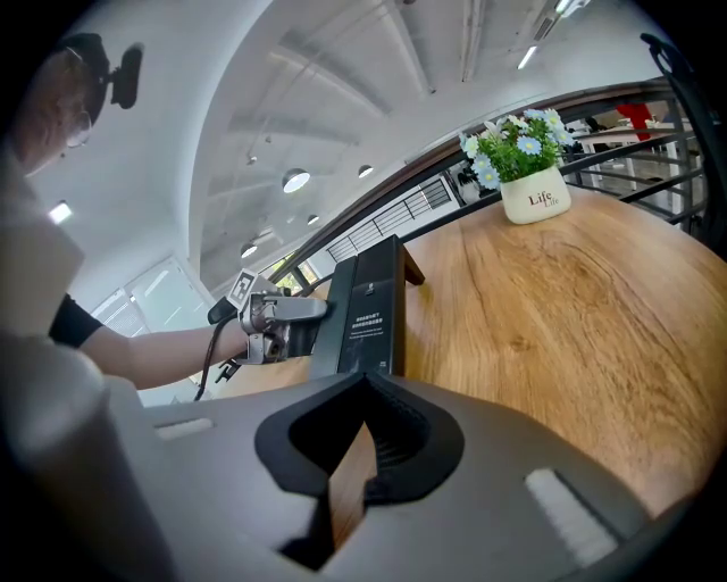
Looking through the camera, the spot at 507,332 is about 13 cm away.
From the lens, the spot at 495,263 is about 21 cm away.
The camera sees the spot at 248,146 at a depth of 212 cm.
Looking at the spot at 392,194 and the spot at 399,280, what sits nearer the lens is the spot at 399,280.
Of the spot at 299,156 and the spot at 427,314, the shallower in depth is the spot at 427,314.
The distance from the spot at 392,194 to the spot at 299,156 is 417 cm.
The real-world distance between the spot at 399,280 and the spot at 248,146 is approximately 379 cm.
